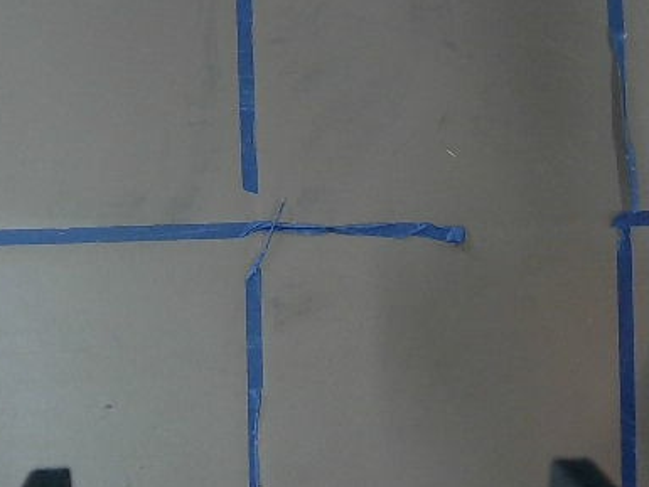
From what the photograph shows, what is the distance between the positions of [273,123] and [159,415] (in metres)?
0.199

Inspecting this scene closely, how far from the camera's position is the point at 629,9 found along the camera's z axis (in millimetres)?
516

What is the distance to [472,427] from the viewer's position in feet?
1.699

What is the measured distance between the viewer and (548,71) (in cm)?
51.2

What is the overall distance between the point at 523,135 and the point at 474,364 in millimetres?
150

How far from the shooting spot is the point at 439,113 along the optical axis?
50.5 centimetres

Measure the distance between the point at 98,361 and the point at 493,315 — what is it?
9.93 inches

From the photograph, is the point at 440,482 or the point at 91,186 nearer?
the point at 91,186

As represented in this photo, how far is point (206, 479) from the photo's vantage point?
1.640 ft

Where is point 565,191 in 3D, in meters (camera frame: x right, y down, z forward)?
(0.153, -0.034, 0.517)

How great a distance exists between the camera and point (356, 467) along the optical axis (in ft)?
1.675

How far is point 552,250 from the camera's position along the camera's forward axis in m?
0.518

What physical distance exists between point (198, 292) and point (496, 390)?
20.0 centimetres

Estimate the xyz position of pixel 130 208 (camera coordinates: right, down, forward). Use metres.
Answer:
(-0.122, -0.022, 0.486)

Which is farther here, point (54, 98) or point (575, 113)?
point (575, 113)

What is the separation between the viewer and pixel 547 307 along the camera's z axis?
520 mm

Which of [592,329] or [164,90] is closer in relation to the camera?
[164,90]

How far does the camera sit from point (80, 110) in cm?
47.9

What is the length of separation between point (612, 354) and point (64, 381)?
13.76 inches

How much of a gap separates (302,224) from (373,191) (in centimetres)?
5.0

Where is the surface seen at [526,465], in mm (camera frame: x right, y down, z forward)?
(128, 141, 523)
